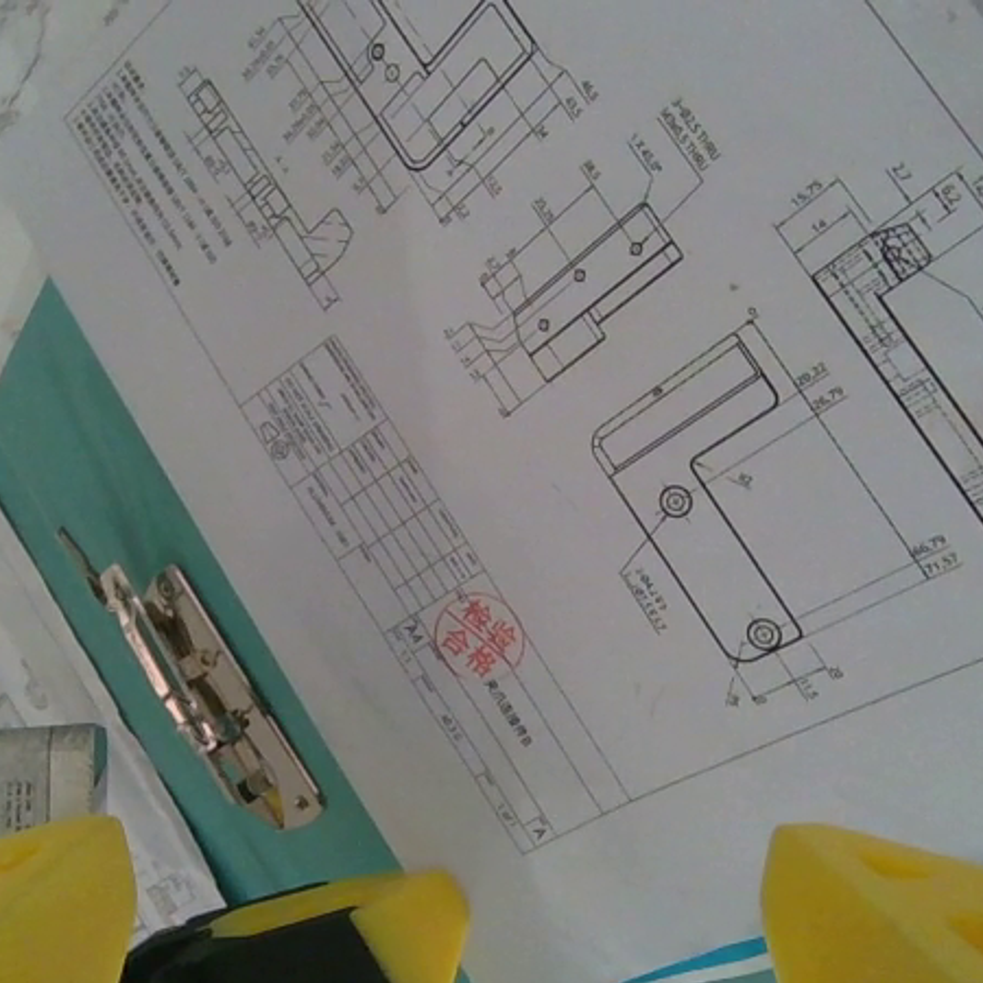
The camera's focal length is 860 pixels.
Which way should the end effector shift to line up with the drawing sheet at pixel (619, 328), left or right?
right
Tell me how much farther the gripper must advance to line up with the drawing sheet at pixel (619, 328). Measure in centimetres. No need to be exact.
13 centimetres
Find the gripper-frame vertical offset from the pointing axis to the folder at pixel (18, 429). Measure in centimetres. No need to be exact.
down 3 centimetres
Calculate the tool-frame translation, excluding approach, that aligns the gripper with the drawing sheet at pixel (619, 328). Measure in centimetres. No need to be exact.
right 4 centimetres; up 3 centimetres
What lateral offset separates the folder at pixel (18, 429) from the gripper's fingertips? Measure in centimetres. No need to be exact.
left 17 centimetres
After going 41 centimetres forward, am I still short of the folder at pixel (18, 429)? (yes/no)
no
